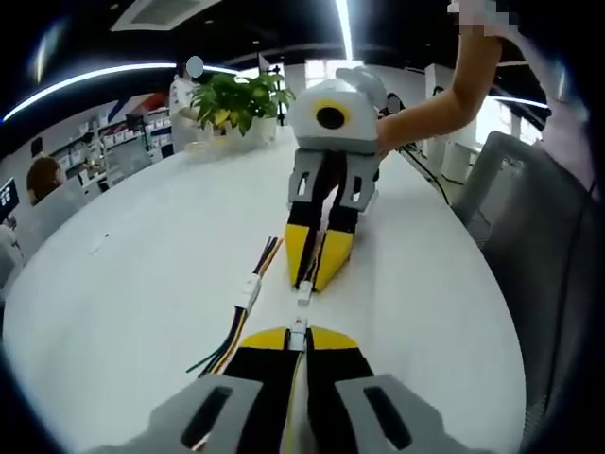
<question>Tell me whether the white table seen at 132,275 is closer to the camera than the potted plant seen at 236,99. Return a boolean.</question>
<answer>True</answer>
<question>Tell me whether the forearm seen at 427,118 is closer to the camera than the small white connector seen at 299,328. Return a boolean.</question>
<answer>False</answer>
<question>Tell me whether point 206,220 is closer to the camera than point 214,111. Return a boolean.</question>
<answer>True</answer>
<question>Tell me whether point 269,150 is closer to the camera than point 155,123. Return a boolean.</question>
<answer>True</answer>
<question>Tell me whether point 327,253 is closer to the camera than point 187,269. Return a boolean.</question>
<answer>True</answer>
<question>Camera distance of point 341,242 (centimeters)? Say it as you would aloud.</question>
<answer>Fifteen centimetres</answer>
<question>Next, the distance between the white table seen at 132,275 and point 341,242. Give it in centimeters. Say it as you would aloud.</question>
<answer>Twenty-three centimetres</answer>
<question>Distance from the forearm seen at 427,118 to the small white connector seen at 299,328 (centimeters)? Say it as you would aloud.</question>
<answer>Thirty-one centimetres</answer>
